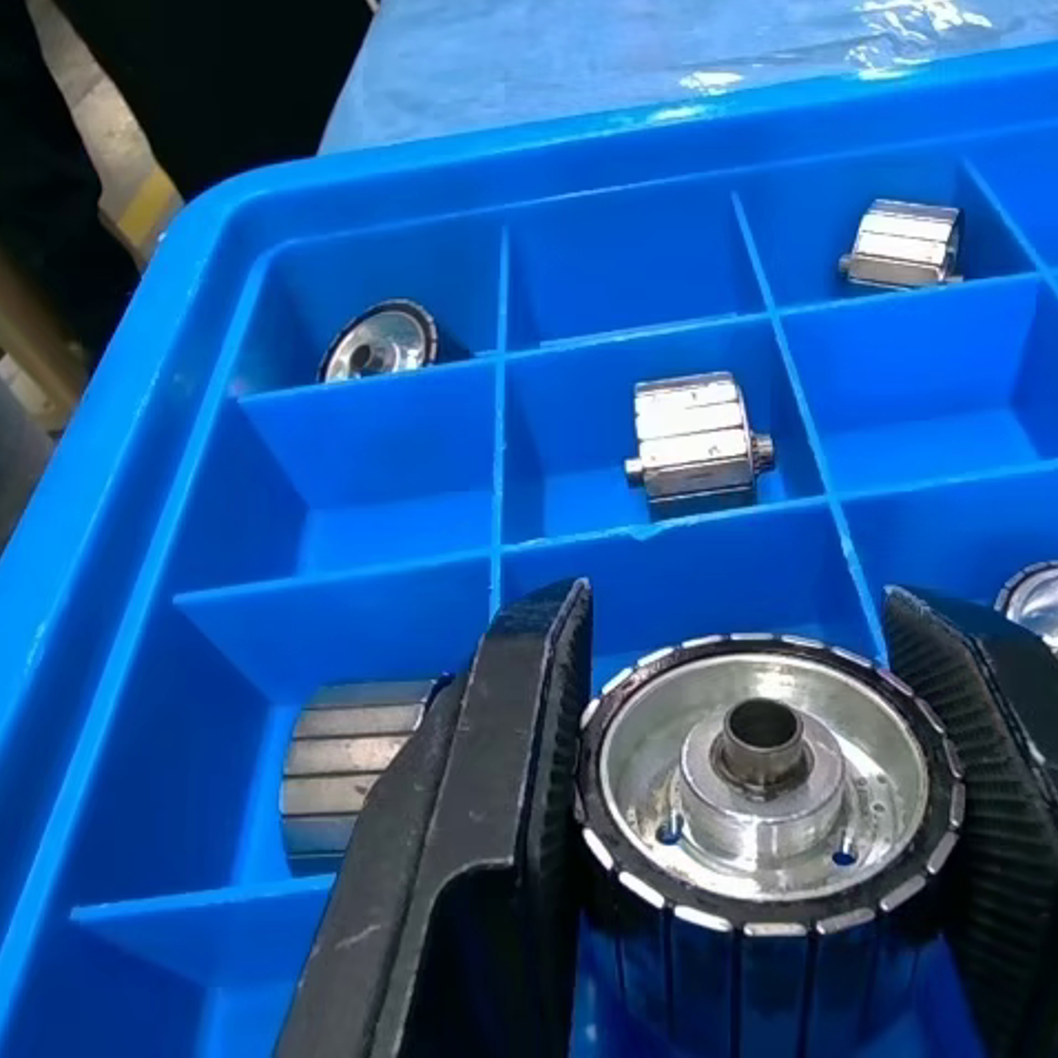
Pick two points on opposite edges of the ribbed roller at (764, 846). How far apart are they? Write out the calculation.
True span ~ 3.0 cm
Edge pixels: (587, 846), (952, 846)
Apparent span = 952 - 587 = 365 px
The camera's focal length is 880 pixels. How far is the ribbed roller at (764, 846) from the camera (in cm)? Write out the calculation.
Distance = focal length * true span / apparent span = 880 * 3.0 / 365 = 7.2 cm
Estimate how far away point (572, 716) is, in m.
0.081
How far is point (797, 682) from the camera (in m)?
0.087
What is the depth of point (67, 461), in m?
0.134
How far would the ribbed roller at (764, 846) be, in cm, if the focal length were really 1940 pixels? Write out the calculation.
Distance = focal length * true span / apparent span = 1940 * 3.0 / 365 = 15.9 cm
